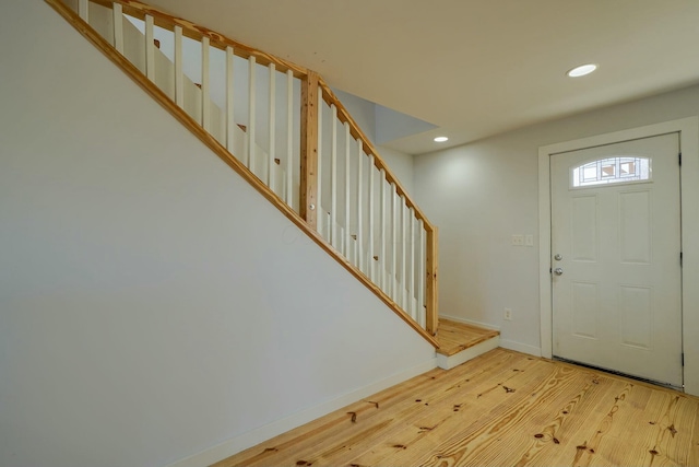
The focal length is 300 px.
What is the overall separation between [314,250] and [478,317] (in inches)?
95.2

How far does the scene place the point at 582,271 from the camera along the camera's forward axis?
8.82 feet

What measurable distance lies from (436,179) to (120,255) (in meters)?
3.36

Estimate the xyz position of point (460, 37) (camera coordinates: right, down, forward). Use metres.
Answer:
(0.60, -1.07, 1.64)

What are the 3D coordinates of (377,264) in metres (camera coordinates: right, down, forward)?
(0.22, 0.24, 2.37)

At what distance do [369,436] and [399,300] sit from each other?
3.39 ft

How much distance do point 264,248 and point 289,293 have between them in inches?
12.2

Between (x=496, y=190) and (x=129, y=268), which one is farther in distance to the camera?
(x=496, y=190)

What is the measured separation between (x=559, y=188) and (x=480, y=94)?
126 cm

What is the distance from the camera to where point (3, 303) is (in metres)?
1.08

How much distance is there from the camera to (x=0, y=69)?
1.09 metres

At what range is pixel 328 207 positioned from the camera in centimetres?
323

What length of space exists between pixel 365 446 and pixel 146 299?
1.35 metres

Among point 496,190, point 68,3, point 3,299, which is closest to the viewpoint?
point 3,299

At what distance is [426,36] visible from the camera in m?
1.63

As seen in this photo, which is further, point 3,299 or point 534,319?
point 534,319

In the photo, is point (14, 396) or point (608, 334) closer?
point (14, 396)

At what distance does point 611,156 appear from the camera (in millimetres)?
2527

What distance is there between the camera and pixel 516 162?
10.1 feet

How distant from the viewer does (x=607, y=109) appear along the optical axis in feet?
8.34

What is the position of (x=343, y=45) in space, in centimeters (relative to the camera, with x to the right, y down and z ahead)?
(-3, -108, 173)

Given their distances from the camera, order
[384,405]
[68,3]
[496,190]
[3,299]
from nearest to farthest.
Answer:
[3,299]
[68,3]
[384,405]
[496,190]

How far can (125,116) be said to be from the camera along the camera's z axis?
1.31 metres
